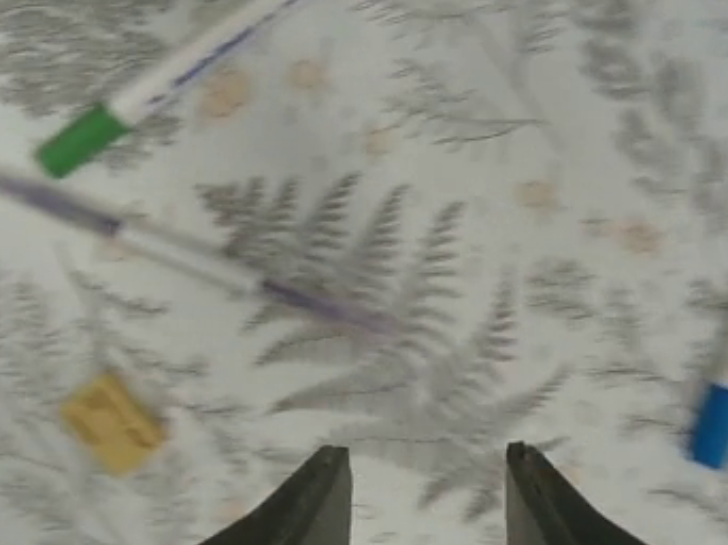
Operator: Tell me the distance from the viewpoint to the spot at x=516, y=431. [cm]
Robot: 30.4 centimetres
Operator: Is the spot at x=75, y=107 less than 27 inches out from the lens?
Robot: Yes
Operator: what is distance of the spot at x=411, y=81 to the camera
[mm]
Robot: 291 millimetres
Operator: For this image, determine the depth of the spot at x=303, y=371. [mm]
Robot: 301 millimetres
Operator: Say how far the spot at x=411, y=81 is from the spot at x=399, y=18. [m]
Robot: 0.021 metres
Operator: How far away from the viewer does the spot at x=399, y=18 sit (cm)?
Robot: 28.9 centimetres
